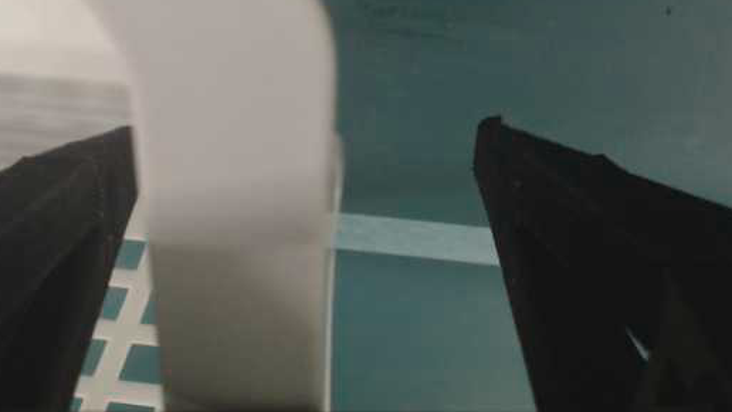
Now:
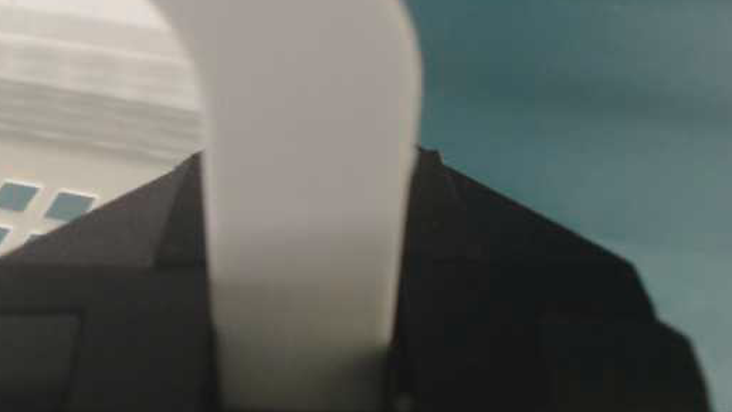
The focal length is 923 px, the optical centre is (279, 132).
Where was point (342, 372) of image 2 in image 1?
out of view
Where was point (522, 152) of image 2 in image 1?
out of view
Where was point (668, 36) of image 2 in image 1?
out of view
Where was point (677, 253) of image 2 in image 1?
out of view
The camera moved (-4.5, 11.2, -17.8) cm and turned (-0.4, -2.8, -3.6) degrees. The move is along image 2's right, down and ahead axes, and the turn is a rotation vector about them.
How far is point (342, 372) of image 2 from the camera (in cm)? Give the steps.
Match in image 1: out of view, so can't triangulate
Depth: about 9.3 cm
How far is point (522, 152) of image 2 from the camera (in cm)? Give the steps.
Match in image 1: out of view, so can't triangulate
Depth: about 47.1 cm
